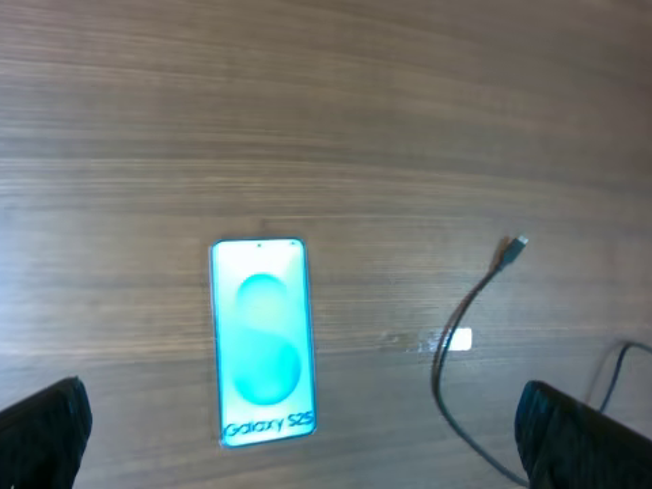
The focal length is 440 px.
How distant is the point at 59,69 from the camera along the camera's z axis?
0.296 m

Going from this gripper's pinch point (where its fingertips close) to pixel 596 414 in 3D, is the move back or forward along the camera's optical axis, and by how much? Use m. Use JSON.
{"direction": "back", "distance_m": 0.019}

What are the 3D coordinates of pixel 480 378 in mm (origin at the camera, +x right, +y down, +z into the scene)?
(134, 117, 388)

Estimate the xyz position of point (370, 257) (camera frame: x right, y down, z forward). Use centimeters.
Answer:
(3.6, 1.1, 36.4)

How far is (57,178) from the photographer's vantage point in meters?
0.288

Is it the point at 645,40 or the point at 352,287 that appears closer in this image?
the point at 352,287

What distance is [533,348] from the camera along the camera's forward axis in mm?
413

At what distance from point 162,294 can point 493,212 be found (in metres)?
0.300

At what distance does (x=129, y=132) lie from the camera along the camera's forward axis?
30.8cm

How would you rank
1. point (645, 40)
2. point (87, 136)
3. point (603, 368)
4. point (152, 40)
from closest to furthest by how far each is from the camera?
point (87, 136) < point (152, 40) < point (603, 368) < point (645, 40)

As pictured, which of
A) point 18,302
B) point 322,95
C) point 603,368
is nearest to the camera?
point 18,302

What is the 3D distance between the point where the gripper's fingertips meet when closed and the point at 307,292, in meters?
0.238

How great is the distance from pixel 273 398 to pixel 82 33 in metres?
0.294

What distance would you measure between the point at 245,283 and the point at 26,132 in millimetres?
178

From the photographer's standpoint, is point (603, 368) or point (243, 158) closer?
point (243, 158)

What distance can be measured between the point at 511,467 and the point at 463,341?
119mm

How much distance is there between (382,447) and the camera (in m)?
0.347

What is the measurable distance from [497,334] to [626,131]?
0.293m

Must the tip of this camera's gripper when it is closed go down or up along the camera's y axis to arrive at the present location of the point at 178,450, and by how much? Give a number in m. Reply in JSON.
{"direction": "down", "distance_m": 0.106}

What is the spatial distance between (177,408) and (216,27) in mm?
286

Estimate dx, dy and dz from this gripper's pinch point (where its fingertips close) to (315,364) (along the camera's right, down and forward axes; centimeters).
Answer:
(-0.3, 5.8, 24.1)

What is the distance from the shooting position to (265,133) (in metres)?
0.345

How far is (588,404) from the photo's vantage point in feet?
1.409

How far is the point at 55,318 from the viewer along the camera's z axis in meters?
0.277

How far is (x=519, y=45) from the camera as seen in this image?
0.456m

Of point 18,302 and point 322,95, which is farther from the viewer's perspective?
point 322,95

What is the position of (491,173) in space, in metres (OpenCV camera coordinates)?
(0.155, -0.067, 0.421)
